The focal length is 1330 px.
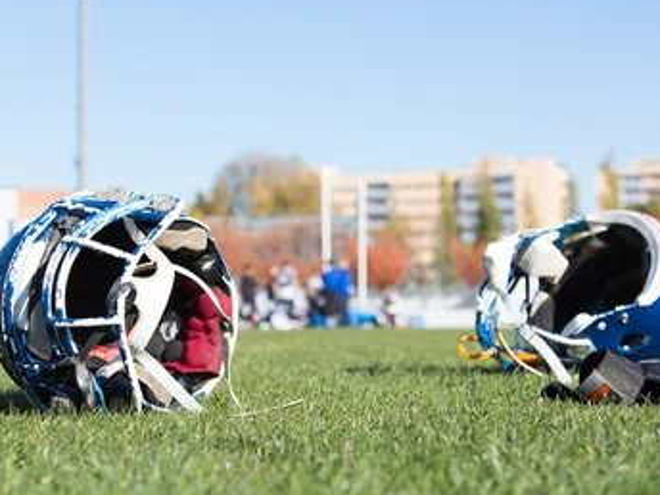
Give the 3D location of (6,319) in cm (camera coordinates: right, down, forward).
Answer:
(-178, 40, 729)

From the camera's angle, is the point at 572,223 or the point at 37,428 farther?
the point at 572,223

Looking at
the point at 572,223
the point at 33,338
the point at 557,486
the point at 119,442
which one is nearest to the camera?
the point at 557,486

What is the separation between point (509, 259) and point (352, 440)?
4.63 metres

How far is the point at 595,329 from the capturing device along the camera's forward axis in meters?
9.73

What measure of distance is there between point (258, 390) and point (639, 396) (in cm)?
303

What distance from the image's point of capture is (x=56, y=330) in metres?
7.20

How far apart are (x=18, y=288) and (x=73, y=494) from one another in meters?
3.26

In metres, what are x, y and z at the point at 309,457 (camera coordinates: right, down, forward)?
(-0.08, 0.82, 5.21)

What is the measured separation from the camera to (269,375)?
37.7ft

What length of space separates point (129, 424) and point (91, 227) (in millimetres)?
1234

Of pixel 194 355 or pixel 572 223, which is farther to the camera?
pixel 572 223

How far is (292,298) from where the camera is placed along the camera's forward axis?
3617 centimetres

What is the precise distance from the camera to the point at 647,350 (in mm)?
9833

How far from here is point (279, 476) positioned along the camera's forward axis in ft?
15.1

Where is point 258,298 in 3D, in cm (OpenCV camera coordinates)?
(-198, 140, 3655)

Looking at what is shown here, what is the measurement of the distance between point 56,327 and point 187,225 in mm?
1144

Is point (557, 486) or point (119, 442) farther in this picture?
point (119, 442)

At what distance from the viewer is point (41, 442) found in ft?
19.0

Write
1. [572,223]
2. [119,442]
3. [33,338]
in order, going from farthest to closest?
[572,223]
[33,338]
[119,442]

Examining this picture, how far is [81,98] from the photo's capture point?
34831 millimetres

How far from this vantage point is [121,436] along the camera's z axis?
6.01m

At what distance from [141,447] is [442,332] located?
78.4ft
